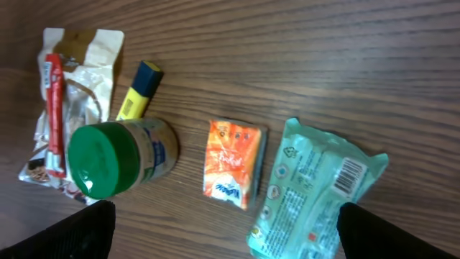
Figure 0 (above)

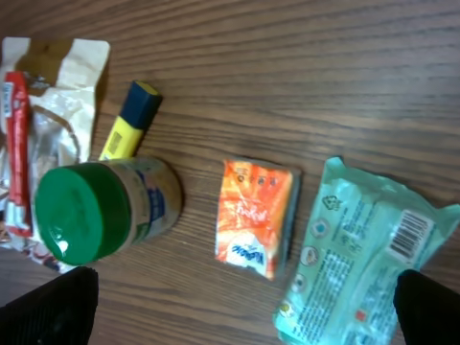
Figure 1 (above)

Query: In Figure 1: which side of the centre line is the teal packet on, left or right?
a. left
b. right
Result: b.
